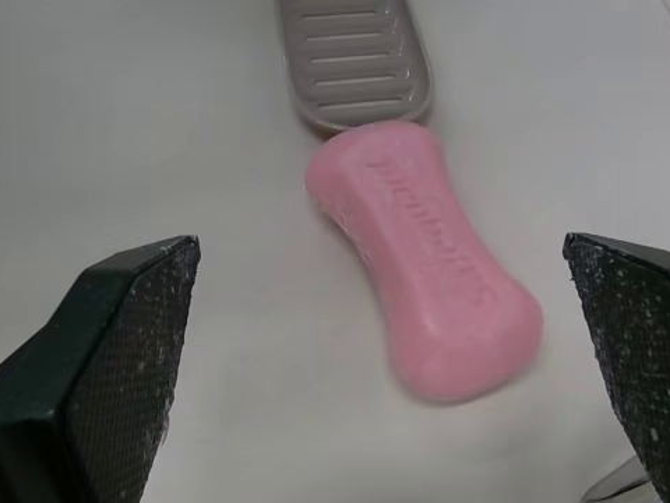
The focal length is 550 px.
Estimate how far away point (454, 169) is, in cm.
18.9
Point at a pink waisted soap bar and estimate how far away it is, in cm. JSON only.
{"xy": [426, 259], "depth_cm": 14.5}
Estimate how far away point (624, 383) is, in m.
0.083
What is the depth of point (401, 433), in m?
0.143
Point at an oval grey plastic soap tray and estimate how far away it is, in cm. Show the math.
Position in the image: (353, 37)
Edge pixels: (284, 46), (414, 24)
Apparent span = √((414 − 284)² + (46 − 24)²) = 132 px
True span ≈ 5.2 cm
Depth = focal length × true span / apparent span = 550 × 5.2 / 132 = 21.7 cm
